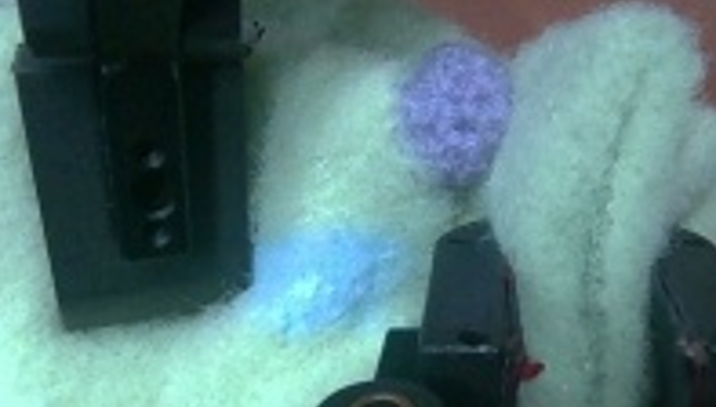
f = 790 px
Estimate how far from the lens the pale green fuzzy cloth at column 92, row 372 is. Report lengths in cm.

~9.6 centimeters

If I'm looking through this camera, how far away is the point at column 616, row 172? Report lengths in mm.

~89 millimeters

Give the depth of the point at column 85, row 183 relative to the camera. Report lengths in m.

~0.087 meters

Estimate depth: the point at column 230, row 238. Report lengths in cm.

~9.4 centimeters

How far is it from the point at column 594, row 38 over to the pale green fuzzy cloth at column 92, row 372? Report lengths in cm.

~7.1 centimeters

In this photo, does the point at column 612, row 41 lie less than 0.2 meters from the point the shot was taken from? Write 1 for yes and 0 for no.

1

